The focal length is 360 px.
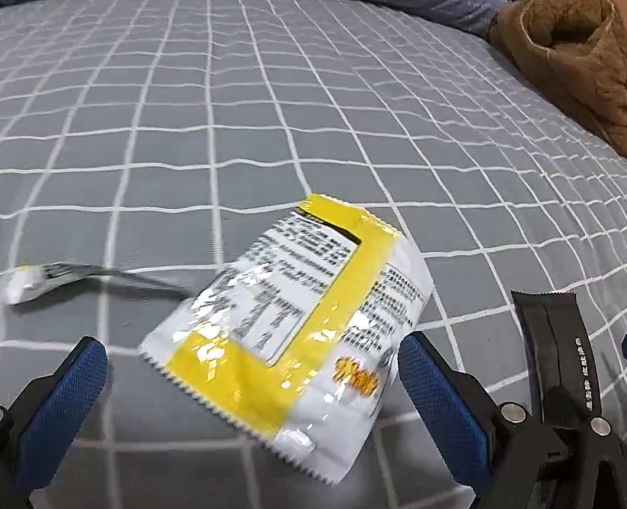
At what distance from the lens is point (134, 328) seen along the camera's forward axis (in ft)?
0.410

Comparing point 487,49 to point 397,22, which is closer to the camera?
point 397,22

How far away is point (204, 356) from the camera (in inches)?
4.75

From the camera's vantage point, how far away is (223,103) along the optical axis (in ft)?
0.796

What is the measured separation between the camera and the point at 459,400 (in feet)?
0.265

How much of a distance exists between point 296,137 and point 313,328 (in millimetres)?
144

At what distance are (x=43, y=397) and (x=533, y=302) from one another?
22.6 cm

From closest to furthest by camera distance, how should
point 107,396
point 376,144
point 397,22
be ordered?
point 107,396 → point 376,144 → point 397,22

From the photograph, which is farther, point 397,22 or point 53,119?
point 397,22

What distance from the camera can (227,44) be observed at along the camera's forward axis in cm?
32.8

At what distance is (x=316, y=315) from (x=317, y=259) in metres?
0.024

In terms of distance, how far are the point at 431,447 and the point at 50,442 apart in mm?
131

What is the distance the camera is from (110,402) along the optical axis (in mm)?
106

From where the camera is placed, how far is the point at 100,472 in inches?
3.59

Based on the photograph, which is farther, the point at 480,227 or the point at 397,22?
the point at 397,22

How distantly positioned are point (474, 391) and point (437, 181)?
6.91 inches

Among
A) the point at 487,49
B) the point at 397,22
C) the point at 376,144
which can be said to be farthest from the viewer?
the point at 487,49

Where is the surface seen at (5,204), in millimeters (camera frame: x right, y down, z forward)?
(-160, -26, 138)

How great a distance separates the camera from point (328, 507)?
0.106 metres

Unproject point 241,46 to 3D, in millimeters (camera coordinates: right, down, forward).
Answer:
(-67, -217, 329)

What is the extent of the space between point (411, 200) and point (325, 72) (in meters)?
0.179

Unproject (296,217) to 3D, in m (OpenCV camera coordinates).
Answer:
(-0.007, -0.016, 0.156)

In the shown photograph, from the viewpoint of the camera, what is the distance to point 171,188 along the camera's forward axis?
17.6 centimetres
